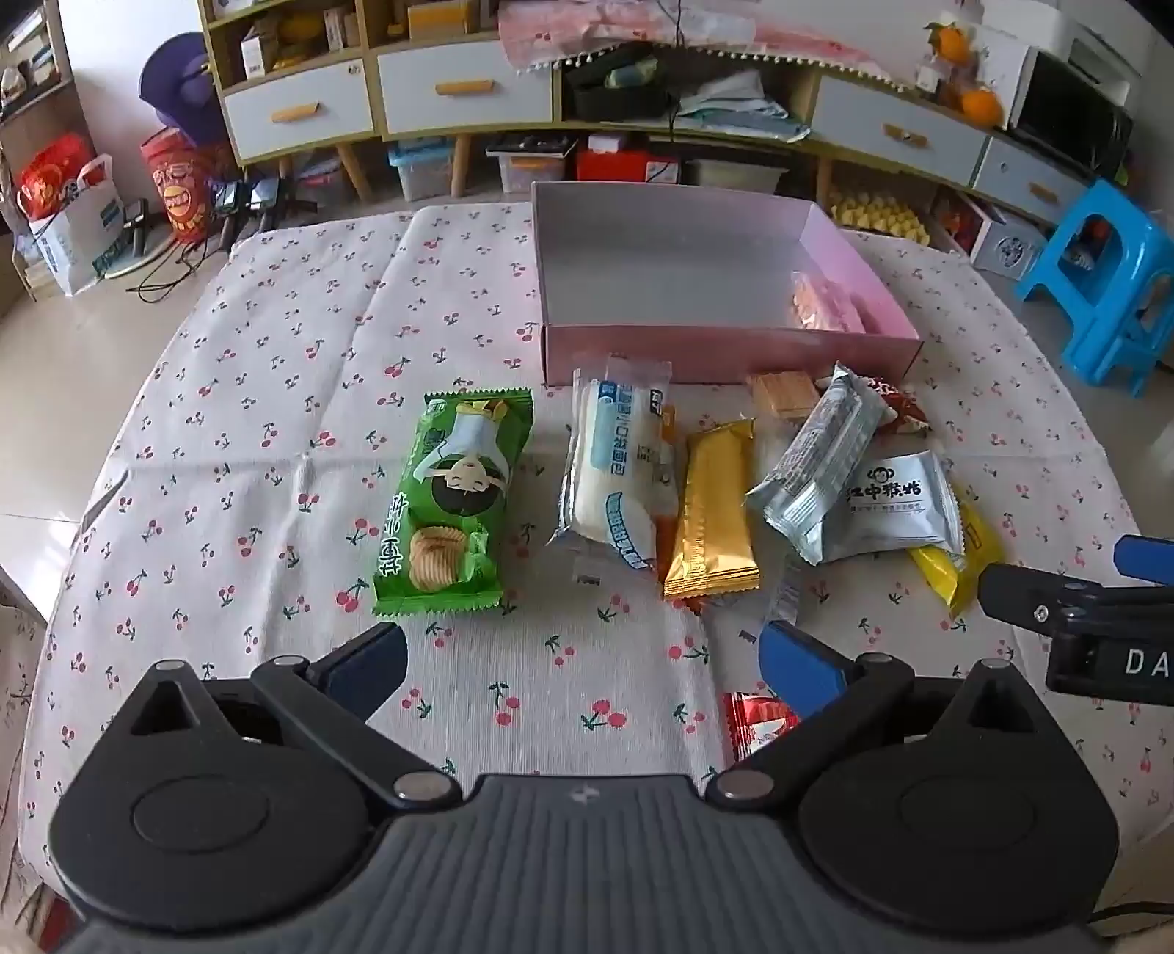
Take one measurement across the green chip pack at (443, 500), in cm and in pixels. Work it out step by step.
Physical size ≈ 4.7 cm
Edges: (397, 492), (504, 511)
Size in the image = √((504 − 397)² + (511 − 492)²) = 109 px
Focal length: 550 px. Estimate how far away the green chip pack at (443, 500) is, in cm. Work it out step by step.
Depth = focal length × physical size ÷ size in the image = 550 × 4.7 ÷ 109 = 23.7 cm
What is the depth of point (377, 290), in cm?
37.4
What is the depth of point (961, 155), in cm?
86.3
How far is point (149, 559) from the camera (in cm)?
24.4
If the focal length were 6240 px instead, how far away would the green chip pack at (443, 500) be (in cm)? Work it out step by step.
Depth = focal length × physical size ÷ size in the image = 6240 × 4.7 ÷ 109 = 269.1 cm
